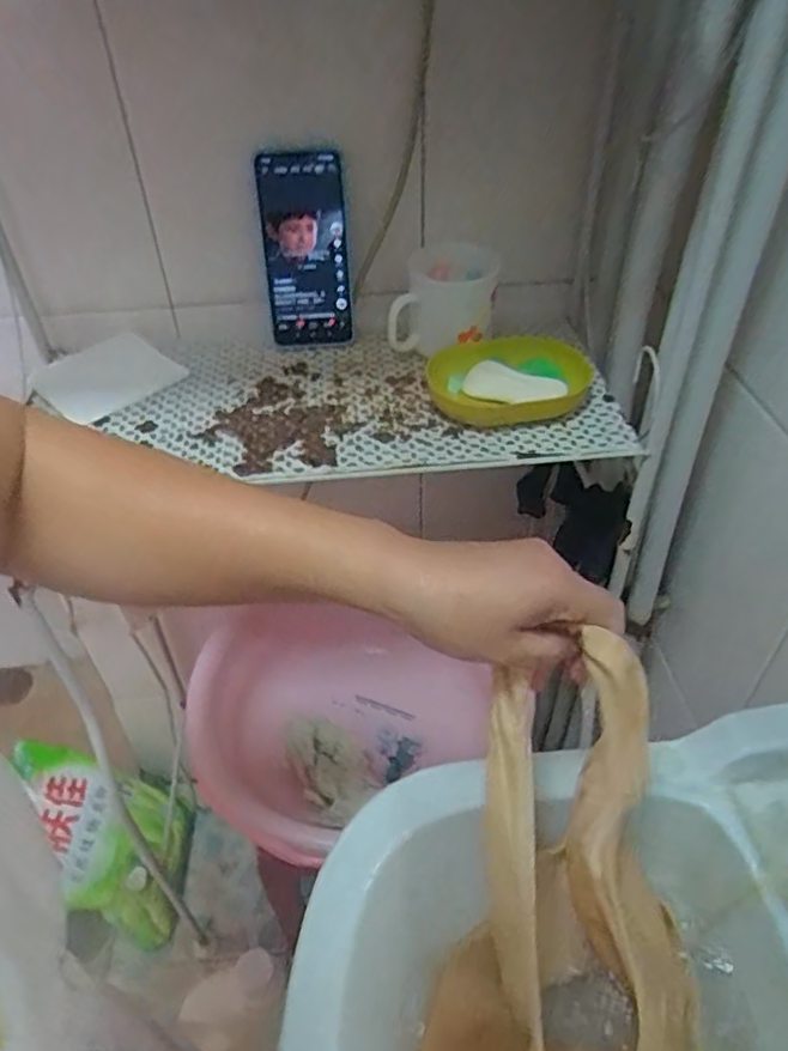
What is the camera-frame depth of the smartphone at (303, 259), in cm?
65.3
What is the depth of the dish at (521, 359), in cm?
61.5
